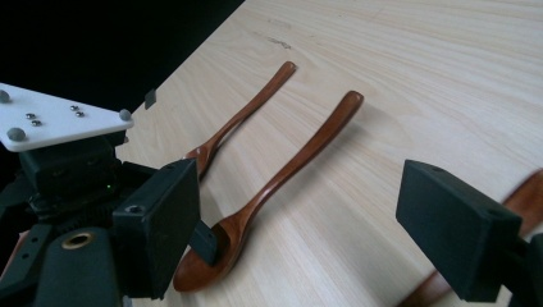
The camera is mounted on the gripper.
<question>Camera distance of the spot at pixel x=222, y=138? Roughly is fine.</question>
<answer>Approximately 11 inches</answer>
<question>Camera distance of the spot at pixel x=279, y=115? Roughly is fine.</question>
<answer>Approximately 10 inches</answer>
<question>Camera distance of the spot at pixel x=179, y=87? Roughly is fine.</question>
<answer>Approximately 16 inches</answer>
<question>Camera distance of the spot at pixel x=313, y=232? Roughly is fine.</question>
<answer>Approximately 7 inches</answer>
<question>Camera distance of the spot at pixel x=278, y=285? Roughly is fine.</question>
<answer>Approximately 7 inches</answer>
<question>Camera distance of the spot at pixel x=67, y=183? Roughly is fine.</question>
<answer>Approximately 7 inches</answer>
